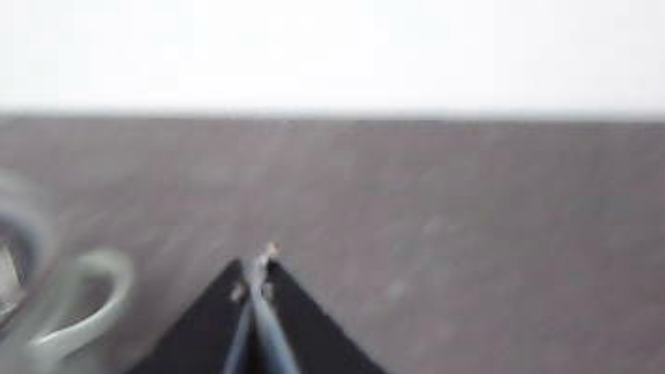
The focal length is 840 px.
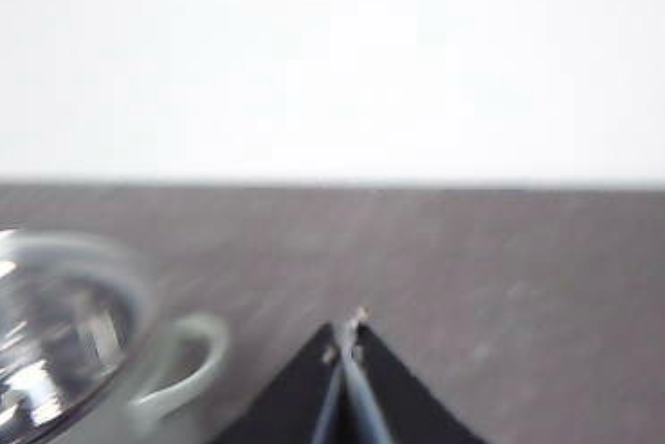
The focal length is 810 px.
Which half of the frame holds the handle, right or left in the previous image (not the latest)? Left
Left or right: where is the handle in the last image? Left
